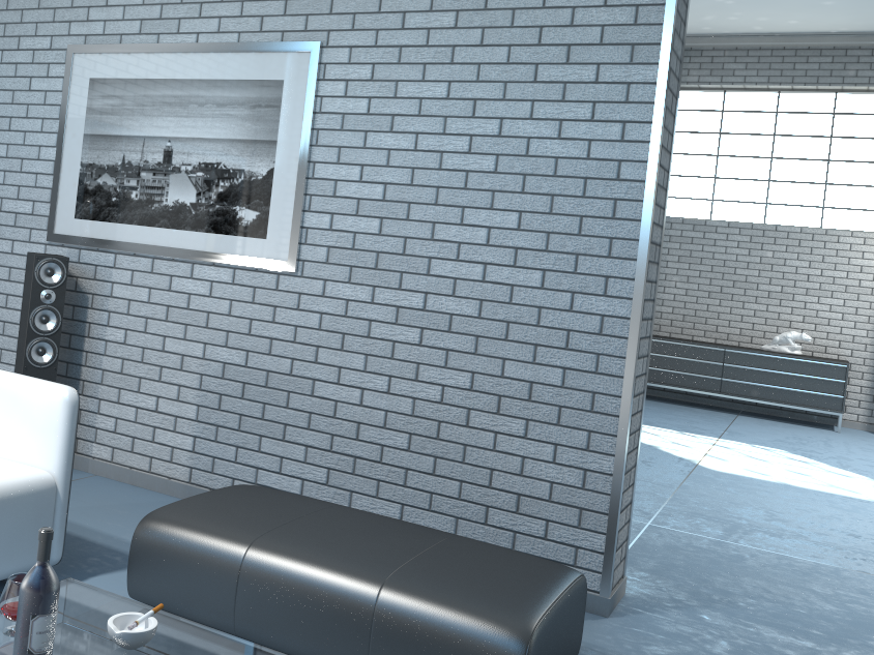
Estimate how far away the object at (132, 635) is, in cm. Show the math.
Opposite edges: (106, 625), (157, 625)
Actual size: about 11.1 cm
Size in pixels = 157 - 106 = 51 px
Focal length: about 920 px
Distance from the camera = focal length * actual size / size in pixels = 920 * 11.1 / 51 = 200.2 cm
